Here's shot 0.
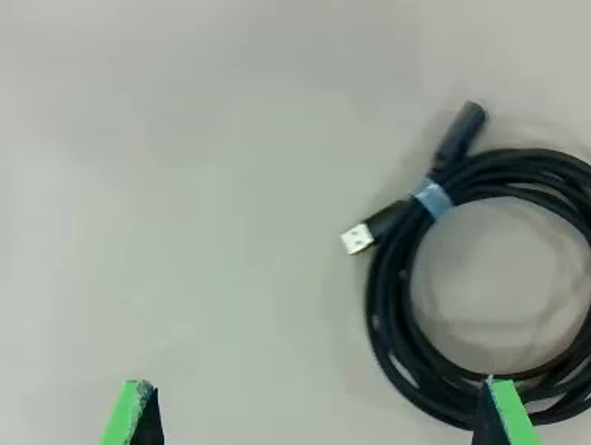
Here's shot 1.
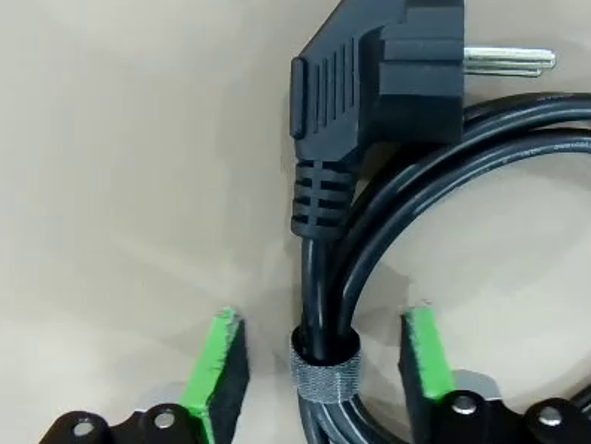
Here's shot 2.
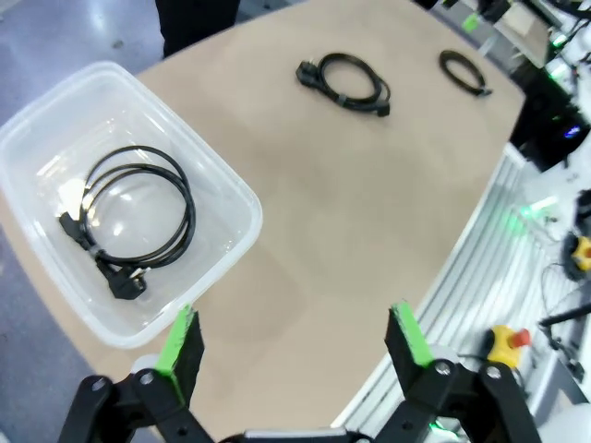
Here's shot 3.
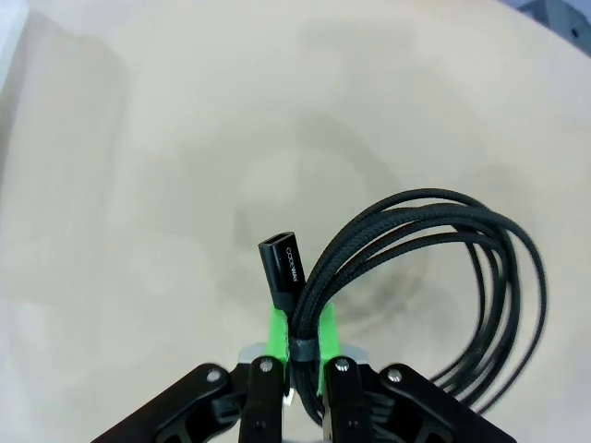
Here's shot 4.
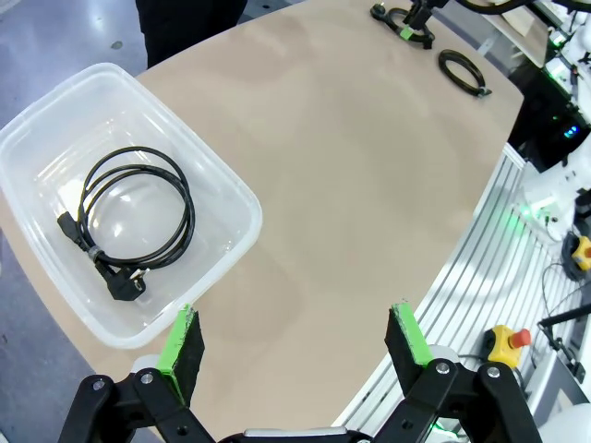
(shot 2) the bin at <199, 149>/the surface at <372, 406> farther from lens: surface at <372, 406>
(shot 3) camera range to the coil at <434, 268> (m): 0.220
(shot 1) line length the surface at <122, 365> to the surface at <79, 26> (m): 0.096
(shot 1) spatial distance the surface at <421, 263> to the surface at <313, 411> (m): 0.052
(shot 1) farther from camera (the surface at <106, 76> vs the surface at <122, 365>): surface at <122, 365>
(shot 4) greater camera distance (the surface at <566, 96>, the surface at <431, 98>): surface at <566, 96>
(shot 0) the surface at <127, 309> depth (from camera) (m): 0.301
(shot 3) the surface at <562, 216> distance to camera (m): 0.218
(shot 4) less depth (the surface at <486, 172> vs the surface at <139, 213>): surface at <139, 213>
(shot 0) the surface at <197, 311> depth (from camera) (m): 0.294
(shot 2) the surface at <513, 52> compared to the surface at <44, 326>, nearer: surface at <44, 326>
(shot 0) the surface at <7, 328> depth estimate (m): 0.317
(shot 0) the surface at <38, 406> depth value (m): 0.314
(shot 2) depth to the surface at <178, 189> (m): 0.409
